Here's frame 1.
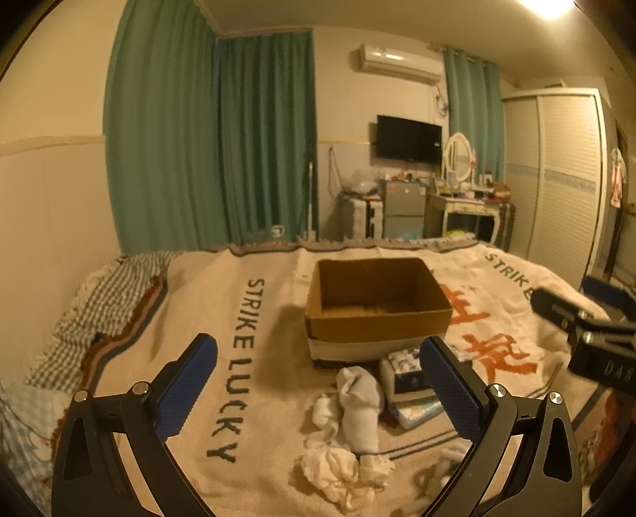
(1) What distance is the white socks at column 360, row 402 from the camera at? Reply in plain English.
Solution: The white socks at column 360, row 402 lie at roughly 0.8 ft from the camera.
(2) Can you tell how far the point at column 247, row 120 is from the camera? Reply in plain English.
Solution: The camera is separated from the point at column 247, row 120 by 6.3 ft.
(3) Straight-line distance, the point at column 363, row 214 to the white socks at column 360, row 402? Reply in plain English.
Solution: Measured point to point, the point at column 363, row 214 and the white socks at column 360, row 402 are 5.9 ft apart.
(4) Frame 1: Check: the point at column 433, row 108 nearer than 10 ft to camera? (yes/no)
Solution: Yes
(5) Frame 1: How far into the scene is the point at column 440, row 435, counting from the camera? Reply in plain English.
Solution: The camera depth at the point at column 440, row 435 is 0.7 ft.
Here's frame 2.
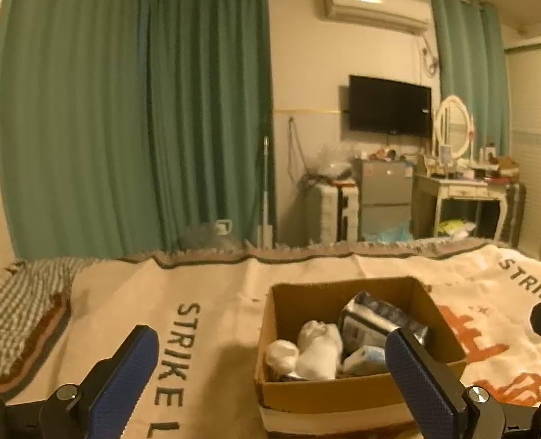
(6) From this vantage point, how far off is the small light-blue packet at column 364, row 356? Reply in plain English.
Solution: In camera coordinates, the small light-blue packet at column 364, row 356 has a depth of 0.9 ft.
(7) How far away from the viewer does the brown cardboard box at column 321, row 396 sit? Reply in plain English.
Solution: From the viewpoint of this photo, the brown cardboard box at column 321, row 396 is 0.8 ft away.
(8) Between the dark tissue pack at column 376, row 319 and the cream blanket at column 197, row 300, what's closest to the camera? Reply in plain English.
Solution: The nearer to the camera, of the dark tissue pack at column 376, row 319 and the cream blanket at column 197, row 300, is the dark tissue pack.
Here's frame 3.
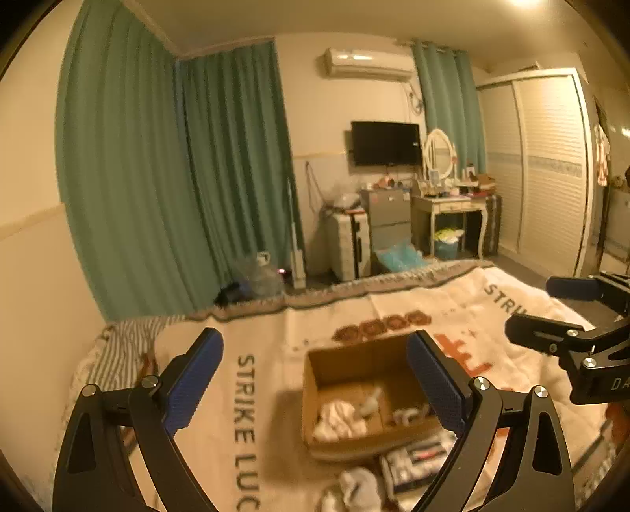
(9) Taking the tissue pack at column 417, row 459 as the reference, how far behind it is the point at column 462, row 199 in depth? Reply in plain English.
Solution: The front-to-back separation from the tissue pack at column 417, row 459 back to the point at column 462, row 199 is 5.4 ft.
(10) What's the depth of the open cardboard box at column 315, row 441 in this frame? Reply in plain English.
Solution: Relative to the camera, the open cardboard box at column 315, row 441 sits at a depth of 0.8 ft.
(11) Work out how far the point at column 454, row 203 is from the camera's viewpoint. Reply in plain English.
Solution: The point at column 454, row 203 sits 6.2 ft from the camera.
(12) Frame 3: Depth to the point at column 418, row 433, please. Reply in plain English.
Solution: The point at column 418, row 433 is at a depth of 0.9 ft.
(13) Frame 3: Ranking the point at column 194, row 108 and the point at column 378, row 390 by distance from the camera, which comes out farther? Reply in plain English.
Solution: As for the point at column 194, row 108 and the point at column 378, row 390, the farther away is the point at column 194, row 108.
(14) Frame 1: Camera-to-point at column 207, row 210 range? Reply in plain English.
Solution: Along the camera's viewing axis, the point at column 207, row 210 is 5.8 ft out.
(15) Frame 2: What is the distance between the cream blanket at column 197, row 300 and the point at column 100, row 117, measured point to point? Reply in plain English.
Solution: From the cream blanket at column 197, row 300 to the point at column 100, row 117 it is 4.1 ft.
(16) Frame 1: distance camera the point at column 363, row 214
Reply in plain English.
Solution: Along the camera's viewing axis, the point at column 363, row 214 is 6.3 ft out.
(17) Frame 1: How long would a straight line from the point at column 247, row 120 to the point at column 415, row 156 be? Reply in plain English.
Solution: From the point at column 247, row 120 to the point at column 415, row 156 it is 5.4 ft.
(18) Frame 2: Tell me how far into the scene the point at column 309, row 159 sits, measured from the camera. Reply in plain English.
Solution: Judging by eye, the point at column 309, row 159 is 7.3 ft from the camera.
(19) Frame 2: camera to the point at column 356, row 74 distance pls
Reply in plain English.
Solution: The photo places the point at column 356, row 74 at a depth of 6.8 ft.
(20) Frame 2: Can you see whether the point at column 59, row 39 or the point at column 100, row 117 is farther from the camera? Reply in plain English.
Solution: Of the two, the point at column 59, row 39 and the point at column 100, row 117, the farther is the point at column 100, row 117.
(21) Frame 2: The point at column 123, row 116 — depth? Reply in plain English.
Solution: Along the camera's viewing axis, the point at column 123, row 116 is 5.3 ft out.
